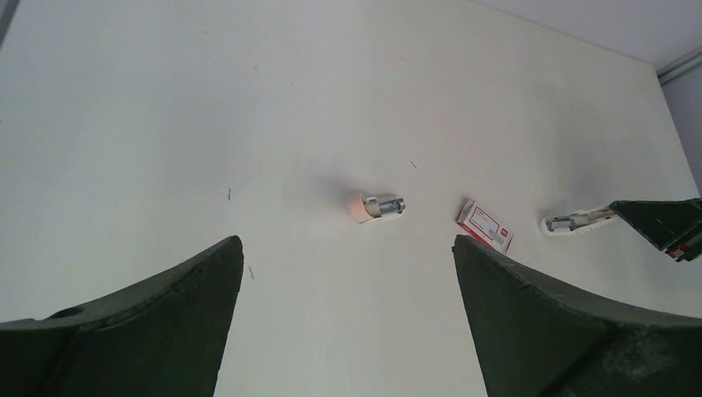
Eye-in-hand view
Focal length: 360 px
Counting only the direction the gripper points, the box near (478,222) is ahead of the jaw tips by 7.6 in.
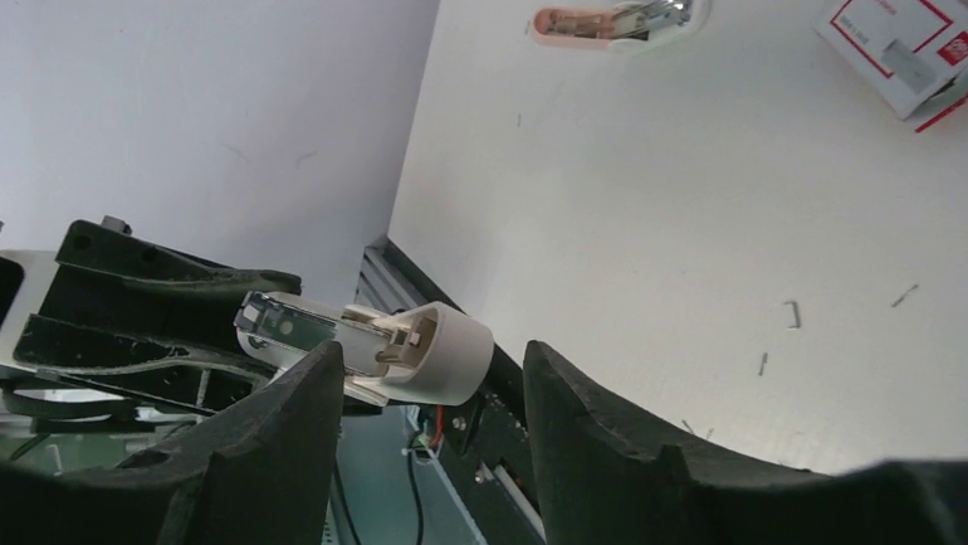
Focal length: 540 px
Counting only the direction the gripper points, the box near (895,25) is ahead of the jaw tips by 5.8 in.
